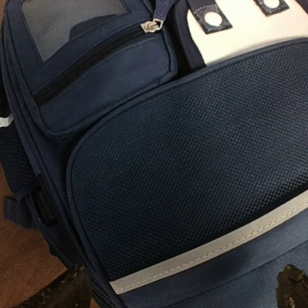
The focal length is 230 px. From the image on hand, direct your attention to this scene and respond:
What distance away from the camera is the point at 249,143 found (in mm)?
129

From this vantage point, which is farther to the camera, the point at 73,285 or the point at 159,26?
the point at 159,26

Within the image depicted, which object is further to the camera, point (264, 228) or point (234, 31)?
point (234, 31)

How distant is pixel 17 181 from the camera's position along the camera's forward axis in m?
0.171

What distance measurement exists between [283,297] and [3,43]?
0.276m

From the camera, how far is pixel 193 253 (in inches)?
4.65

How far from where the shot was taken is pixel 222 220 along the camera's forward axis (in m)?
0.121

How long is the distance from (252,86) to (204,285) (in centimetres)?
12.7

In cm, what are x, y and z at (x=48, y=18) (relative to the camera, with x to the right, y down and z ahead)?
(-9.0, -11.0, 15.3)

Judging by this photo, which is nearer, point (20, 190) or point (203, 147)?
point (203, 147)

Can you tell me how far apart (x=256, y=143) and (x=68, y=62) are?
139 millimetres

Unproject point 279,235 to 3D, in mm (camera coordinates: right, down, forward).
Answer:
(71, 46, 110)

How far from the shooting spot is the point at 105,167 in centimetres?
13.8

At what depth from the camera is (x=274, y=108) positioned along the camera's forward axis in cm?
13.0

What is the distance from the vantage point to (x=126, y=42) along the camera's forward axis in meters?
0.147

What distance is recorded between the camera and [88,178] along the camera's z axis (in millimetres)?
140

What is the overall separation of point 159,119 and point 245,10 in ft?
0.400

